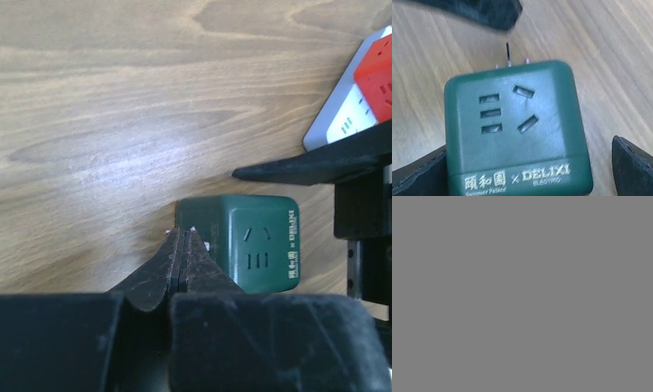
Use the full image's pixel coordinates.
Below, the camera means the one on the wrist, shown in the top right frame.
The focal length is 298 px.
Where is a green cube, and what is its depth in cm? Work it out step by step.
Pixel: (514, 128)
Edge pixels: (447, 150), (583, 130)
Size in pixels = √((583 − 447)² + (150 − 130)²) = 137 px
Physical size ≈ 5.4 cm
Distance = focal length × physical size ÷ size in pixels = 298 × 5.4 ÷ 137 = 11.7 cm
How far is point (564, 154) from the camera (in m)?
0.112
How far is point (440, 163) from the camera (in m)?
0.119
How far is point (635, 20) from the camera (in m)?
0.192
